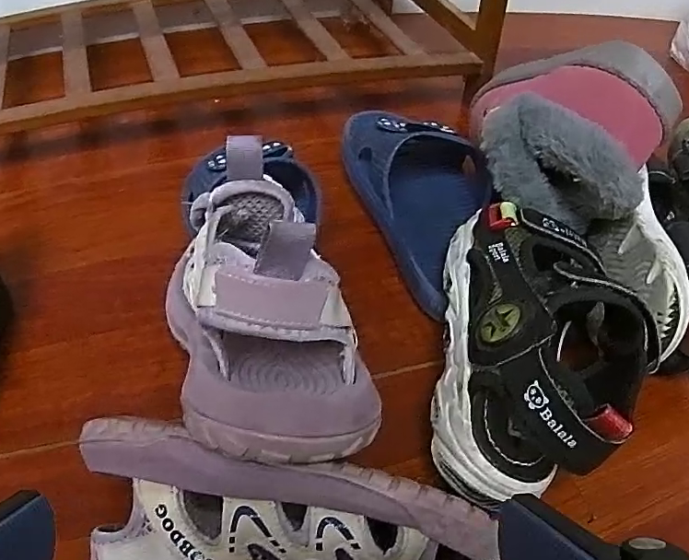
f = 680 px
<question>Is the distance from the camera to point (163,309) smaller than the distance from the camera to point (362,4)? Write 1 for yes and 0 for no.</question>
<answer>1</answer>
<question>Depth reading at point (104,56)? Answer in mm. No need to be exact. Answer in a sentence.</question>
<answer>Measured from the camera, point (104,56) is 635 mm away.</answer>
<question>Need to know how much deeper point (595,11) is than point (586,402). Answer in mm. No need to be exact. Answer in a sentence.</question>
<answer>How much farther point (595,11) is than point (586,402) from the camera: 584 mm.</answer>
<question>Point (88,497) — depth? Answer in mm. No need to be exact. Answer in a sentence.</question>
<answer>The distance between the lens and point (88,497) is 302 mm.</answer>
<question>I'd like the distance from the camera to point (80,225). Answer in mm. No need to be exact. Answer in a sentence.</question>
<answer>The camera is separated from point (80,225) by 446 mm.</answer>
